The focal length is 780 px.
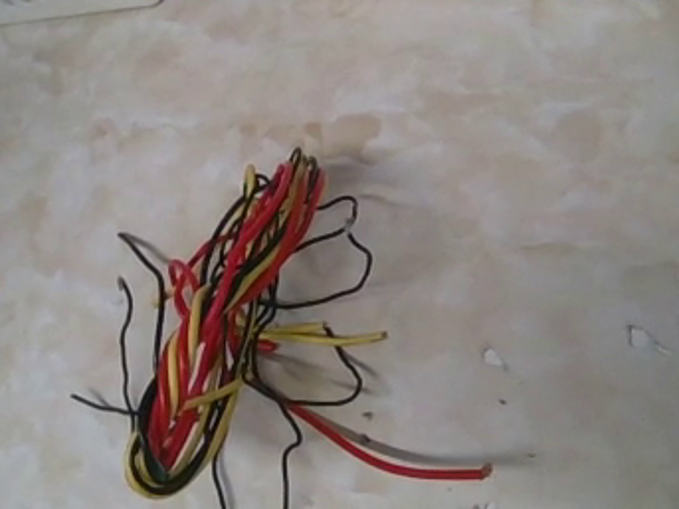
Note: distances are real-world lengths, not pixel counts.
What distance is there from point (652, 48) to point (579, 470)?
173 mm

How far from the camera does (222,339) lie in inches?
10.33

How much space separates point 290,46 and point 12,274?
0.182 meters

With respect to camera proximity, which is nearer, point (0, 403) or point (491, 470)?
point (491, 470)

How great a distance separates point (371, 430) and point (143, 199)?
0.569 ft

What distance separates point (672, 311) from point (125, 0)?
34.6cm

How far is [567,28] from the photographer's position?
0.331 metres

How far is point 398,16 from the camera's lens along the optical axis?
37.4 centimetres

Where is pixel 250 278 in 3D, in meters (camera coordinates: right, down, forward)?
(-0.030, 0.008, 0.268)

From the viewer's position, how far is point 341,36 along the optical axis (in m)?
0.384

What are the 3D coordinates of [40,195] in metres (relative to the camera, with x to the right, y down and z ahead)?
(-0.159, -0.032, 0.421)

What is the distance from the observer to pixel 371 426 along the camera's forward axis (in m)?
0.290

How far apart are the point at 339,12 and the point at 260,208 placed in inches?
6.02

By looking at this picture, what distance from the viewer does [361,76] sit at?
0.367 meters

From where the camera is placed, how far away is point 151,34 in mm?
445

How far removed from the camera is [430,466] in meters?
0.275

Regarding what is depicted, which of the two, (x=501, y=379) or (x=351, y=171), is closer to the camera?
(x=501, y=379)

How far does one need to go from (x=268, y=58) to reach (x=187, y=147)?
62mm

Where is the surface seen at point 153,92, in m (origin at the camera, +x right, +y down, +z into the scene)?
(-0.100, -0.088, 0.422)

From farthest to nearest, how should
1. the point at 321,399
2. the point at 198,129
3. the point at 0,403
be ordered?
the point at 198,129
the point at 0,403
the point at 321,399

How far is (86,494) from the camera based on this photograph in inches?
12.87

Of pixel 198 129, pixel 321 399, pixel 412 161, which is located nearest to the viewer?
pixel 321 399

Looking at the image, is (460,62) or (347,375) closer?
(347,375)
